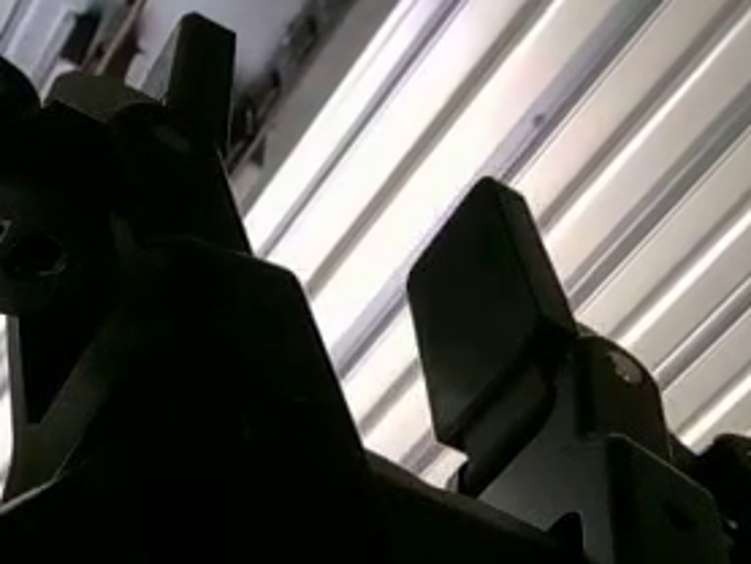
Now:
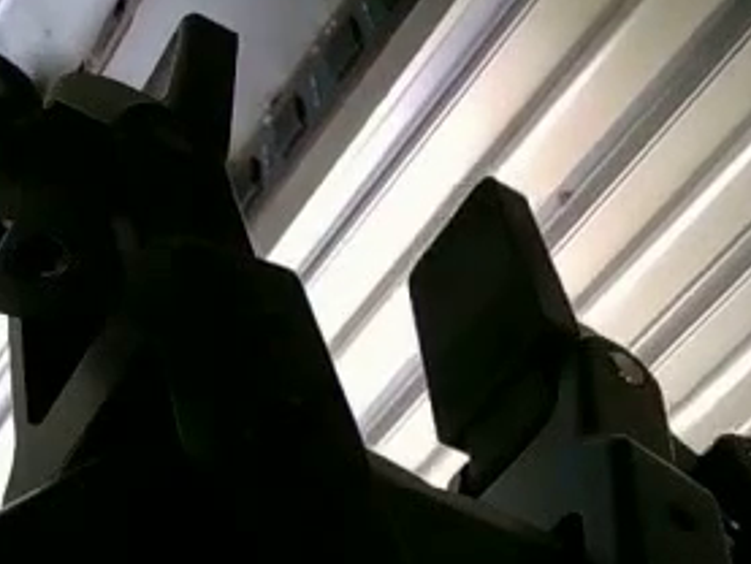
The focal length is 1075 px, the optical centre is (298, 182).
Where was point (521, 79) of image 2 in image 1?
[498, 11]
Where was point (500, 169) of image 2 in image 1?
[484, 89]
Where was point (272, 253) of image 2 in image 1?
[288, 162]
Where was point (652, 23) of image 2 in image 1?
out of view
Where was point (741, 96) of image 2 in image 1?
[684, 27]
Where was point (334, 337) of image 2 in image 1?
[341, 239]
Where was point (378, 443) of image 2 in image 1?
[378, 337]
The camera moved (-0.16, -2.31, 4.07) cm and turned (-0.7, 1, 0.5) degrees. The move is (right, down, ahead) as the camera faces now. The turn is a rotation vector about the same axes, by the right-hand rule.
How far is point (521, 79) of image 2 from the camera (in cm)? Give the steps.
In image 1: (498, 11)
Lens distortion: small
With the camera's turn undone = (498, 11) rotated by (0.7, -1, -0.5) degrees = (477, -4)
Parallax in y = -4 - 79 = -83 px
Pixels from centre = -4 - 182 = -186 px
Depth = (focal length * move down - pixels from centre * move ahead) / parallax = (1075 * (-2.31) - (-186) * 4.07) / (-83) = (-2483.25 - (-757.02)) / (-83) = -1726.23 / (-83) = 20.8 cm
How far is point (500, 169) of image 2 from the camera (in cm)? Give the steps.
In image 1: (484, 89)
Lens distortion: small
With the camera's turn undone = (484, 89) rotated by (0.7, -1, -0.5) degrees = (464, 75)
Parallax in y = 75 - 169 = -94 px
Pixels from centre = 75 - 182 = -107 px
Depth = (focal length * move down - pixels from centre * move ahead) / parallax = (1075 * (-2.31) - (-107) * 4.07) / (-94) = (-2483.25 - (-435.49)) / (-94) = -2047.76 / (-94) = 21.8 cm
